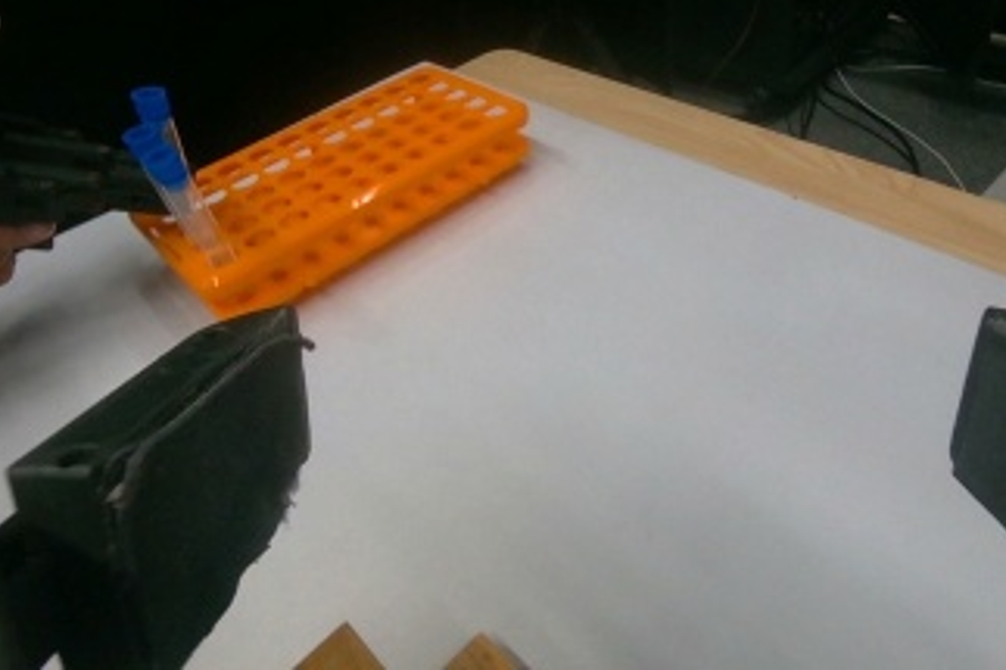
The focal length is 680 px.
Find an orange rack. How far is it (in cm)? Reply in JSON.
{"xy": [316, 194], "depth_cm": 41.3}
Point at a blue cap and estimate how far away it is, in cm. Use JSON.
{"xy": [151, 101], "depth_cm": 34.2}
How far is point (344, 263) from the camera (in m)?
0.413
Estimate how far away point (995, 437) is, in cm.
8.0
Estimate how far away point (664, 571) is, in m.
0.268
